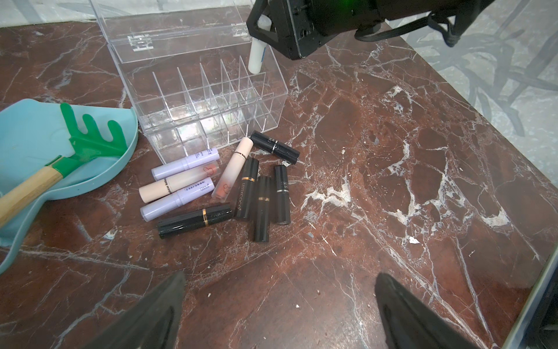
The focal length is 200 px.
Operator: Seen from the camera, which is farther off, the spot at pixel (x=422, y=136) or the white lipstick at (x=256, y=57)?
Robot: The spot at pixel (x=422, y=136)
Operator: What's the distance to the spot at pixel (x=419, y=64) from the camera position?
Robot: 50.8 centimetres
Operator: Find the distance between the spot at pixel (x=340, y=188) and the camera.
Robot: 29.9 centimetres
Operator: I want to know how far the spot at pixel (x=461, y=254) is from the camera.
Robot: 29.4 centimetres
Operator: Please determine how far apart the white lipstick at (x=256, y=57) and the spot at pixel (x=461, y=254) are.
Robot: 40.2 centimetres
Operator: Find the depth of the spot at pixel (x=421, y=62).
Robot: 51.6 centimetres
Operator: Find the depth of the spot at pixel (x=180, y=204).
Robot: 23.0 centimetres
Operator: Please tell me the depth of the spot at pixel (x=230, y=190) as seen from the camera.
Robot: 26.2 centimetres
